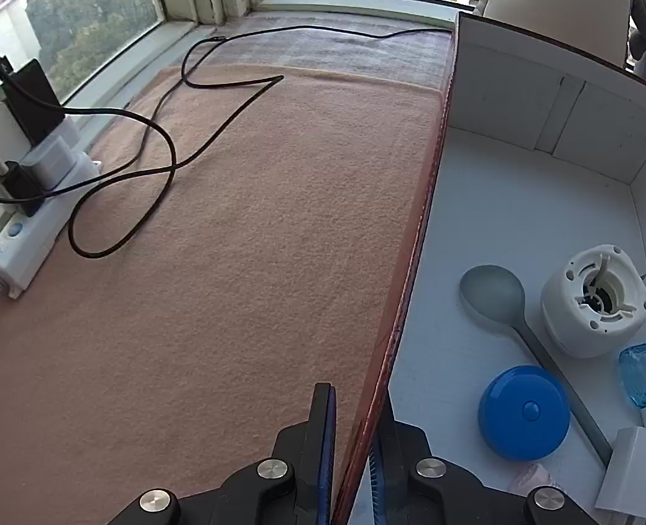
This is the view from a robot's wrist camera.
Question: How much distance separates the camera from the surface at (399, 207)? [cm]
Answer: Looks like 24.8cm.

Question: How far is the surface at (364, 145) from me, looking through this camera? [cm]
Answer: Somewhere near 28.3cm.

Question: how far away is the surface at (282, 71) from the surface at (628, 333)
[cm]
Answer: It comes to 36.6cm.

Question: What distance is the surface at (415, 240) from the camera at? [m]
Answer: Somewhere near 0.113m.

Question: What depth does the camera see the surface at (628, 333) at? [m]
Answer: Its depth is about 0.144m.

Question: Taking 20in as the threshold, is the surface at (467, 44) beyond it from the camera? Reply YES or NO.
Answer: NO

